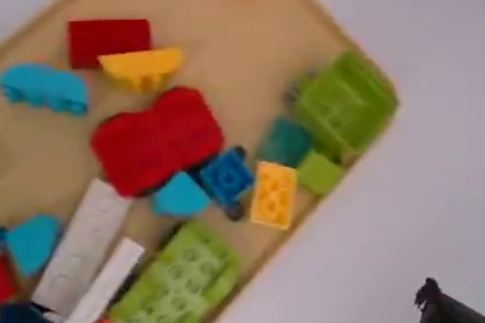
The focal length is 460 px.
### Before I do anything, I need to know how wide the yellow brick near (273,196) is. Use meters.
0.034

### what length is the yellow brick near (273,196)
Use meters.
0.049

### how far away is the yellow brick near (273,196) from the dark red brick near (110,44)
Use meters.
0.172

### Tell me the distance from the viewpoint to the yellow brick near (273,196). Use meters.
0.358

